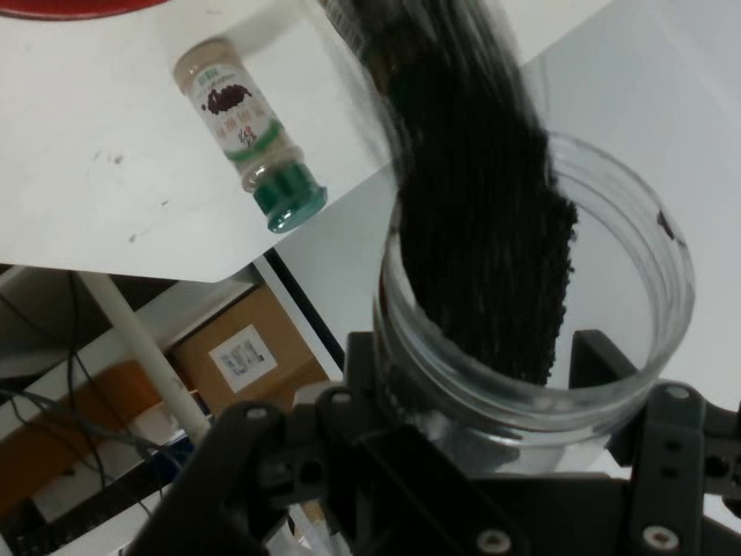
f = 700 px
[request] If one sentence says the small spice bottle at pixel column 247, row 130 is not left of centre and another says the small spice bottle at pixel column 247, row 130 is not right of centre, which sentence is wrong, the second or the first?
(a) the second (b) the first
[reply] (b)
[request] Which way should the cardboard box at pixel column 249, row 355 slide to get farther from the centre of the photo, left or right?
(a) right (b) left
[reply] (b)
